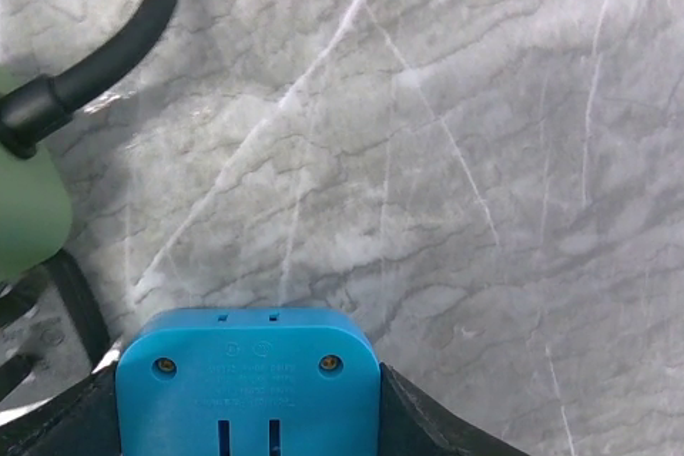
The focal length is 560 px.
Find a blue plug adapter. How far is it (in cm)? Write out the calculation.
Position in the image: (248, 432)
Opposite edges: (119, 419), (378, 415)
Size in pixels = sqrt((378 - 119)**2 + (419 - 415)**2) = 259 px
Real size ~ 6.2 cm
Depth = focal length * real size / size in pixels = 560 * 6.2 / 259 = 13.4 cm
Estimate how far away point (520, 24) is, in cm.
12.9
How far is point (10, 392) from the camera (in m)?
0.136
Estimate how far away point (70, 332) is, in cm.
13.2
